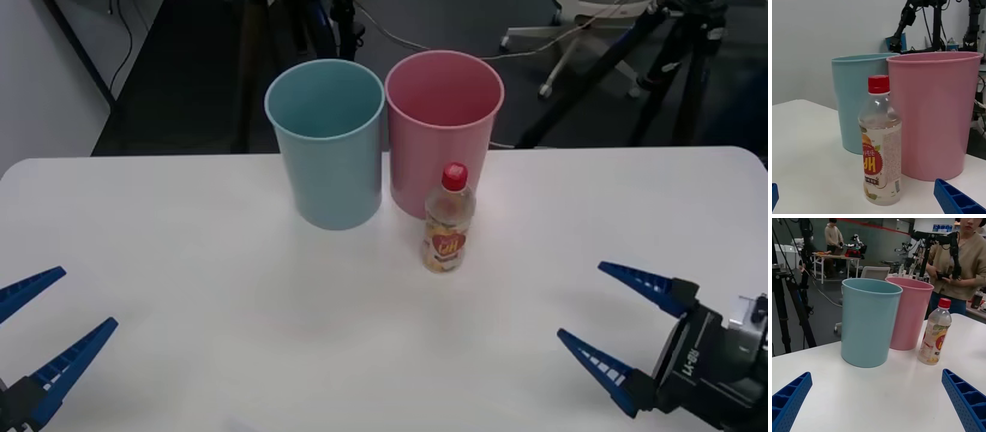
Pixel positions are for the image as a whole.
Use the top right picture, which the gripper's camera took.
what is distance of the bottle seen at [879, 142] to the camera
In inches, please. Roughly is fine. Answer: ~12 inches.
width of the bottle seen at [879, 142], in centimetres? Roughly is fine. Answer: ~6 centimetres.
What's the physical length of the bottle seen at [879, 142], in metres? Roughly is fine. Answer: ~0.21 metres.
